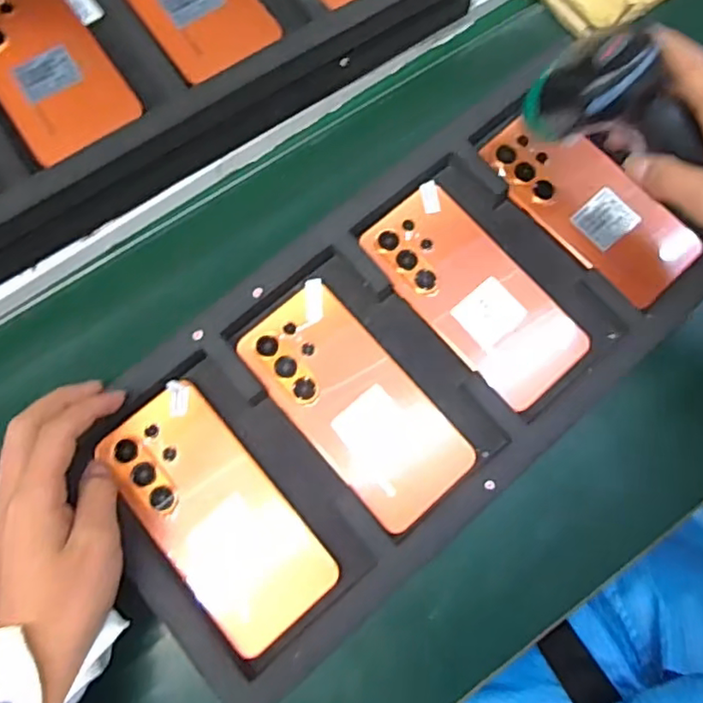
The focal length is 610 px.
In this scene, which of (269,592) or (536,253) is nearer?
(269,592)

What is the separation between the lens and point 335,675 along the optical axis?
1.295 feet

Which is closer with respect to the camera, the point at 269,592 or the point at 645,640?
the point at 269,592

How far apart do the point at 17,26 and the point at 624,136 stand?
43.0cm

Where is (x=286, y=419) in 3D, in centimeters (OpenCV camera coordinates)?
(-4.3, 4.5, 42.0)

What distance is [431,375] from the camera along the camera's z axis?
16.77 inches

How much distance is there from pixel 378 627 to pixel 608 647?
20.0 cm

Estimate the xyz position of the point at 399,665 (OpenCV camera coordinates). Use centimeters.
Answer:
(3.2, 20.4, 40.5)

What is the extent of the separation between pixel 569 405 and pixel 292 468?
0.633 feet

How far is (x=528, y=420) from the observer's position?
1.315 ft

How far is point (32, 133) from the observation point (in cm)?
42.3

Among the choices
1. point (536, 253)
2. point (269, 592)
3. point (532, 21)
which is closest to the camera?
point (269, 592)

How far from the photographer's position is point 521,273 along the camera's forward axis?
0.430m

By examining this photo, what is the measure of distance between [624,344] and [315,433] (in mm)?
223

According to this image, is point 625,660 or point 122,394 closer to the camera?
point 122,394

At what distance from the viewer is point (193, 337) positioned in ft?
1.374

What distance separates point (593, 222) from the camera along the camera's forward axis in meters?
0.441

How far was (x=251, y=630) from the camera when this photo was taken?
0.393 metres

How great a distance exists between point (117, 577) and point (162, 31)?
0.367 metres

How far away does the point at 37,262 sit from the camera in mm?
454

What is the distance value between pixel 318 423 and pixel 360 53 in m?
0.274

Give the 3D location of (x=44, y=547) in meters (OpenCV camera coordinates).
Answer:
(-0.163, 0.104, 0.342)

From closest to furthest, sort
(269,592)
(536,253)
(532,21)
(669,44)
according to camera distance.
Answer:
(669,44) → (269,592) → (536,253) → (532,21)
